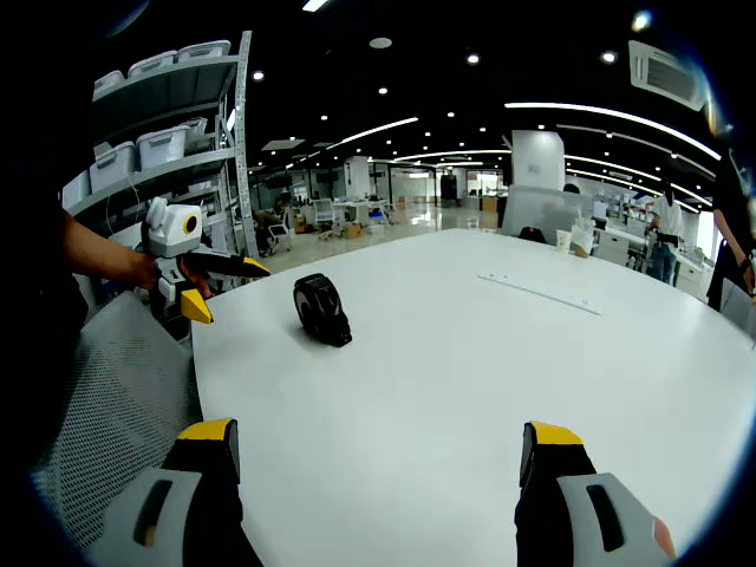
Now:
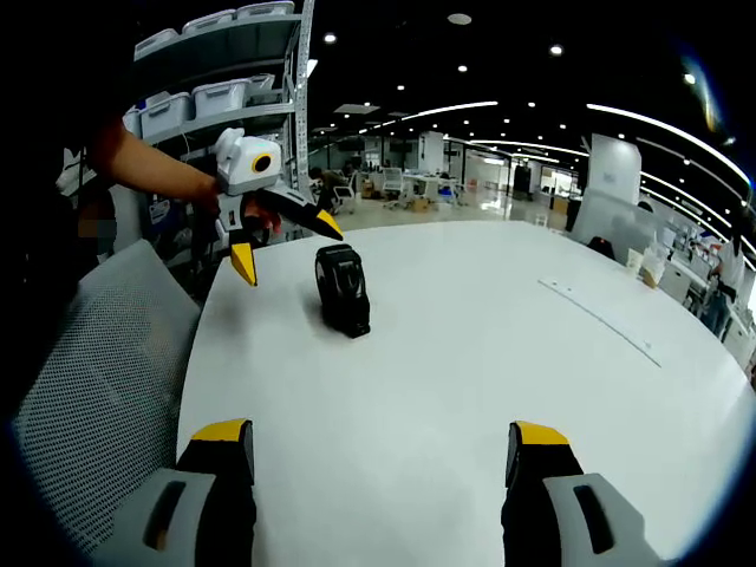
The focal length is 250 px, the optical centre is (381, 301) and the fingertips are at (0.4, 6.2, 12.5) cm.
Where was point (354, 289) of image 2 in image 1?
[334, 308]
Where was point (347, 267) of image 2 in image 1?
[326, 290]
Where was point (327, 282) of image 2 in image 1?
[311, 306]
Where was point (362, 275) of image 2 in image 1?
[337, 296]
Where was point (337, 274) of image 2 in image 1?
[319, 298]
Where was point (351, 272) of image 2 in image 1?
[330, 294]
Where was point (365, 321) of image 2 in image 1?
[347, 331]
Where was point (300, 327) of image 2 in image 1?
[291, 347]
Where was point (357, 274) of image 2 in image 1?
[334, 295]
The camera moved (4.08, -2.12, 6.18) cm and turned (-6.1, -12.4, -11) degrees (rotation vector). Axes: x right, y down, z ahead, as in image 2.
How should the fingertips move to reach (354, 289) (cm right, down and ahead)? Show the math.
Match in image 1: (334, 308)
Lens distortion: small
Corrected for the turn = (334, 308) rotated by (6.1, 12.4, 11) degrees = (390, 278)
Parallax in x = 390 − 354 = 36 px
Pixels from centre = 390 − 381 = 9 px
Depth = (focal length × move right − pixels from centre × move ahead) / parallax = (250 × 4.08 − 9 × 6.18) / 36 = (1020 − 55.62) / 36 = 964.38 / 36 = 26.8 cm
Right of the camera = (x − centre x) × depth / focal length = (354 − 381) × 26.8 / 250 = -2.9 cm
Down from the camera = (y − centre y) × depth / focal length = (289 − 301) × 26.8 / 250 = -1.3 cm
From the fingertips = (right, down, depth) − fingertips = (-2.9, -1.3, 26.8) − (0.4, 6.2, 12.5) = (-3.3, -7.5, 14.3) cm
Is that point where the fingertips would close? no
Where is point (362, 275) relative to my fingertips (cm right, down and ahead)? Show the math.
Match in image 1: (337, 296)
Lens distortion: small
Corrected for the turn = (337, 296) rotated by (6.1, 12.4, 11) degrees = (395, 266)
Parallax in x = 395 − 362 = 33 px
Pixels from centre = 395 − 381 = 14 px
Depth = (focal length × move right − pixels from centre × move ahead) / parallax = (250 × 4.08 − 14 × 6.18) / 33 = (1020 − 86.52) / 33 = 933.48 / 33 = 28.3 cm
Right of the camera = (x − centre x) × depth / focal length = (362 − 381) × 28.3 / 250 = -2.2 cm
Down from the camera = (y − centre y) × depth / focal length = (275 − 301) × 28.3 / 250 = -2.9 cm
From the fingertips = (right, down, depth) − fingertips = (-2.2, -2.9, 28.3) − (0.4, 6.2, 12.5) = (-2.6, -9.1, 15.8) cm
Is that point where the fingertips would close? no
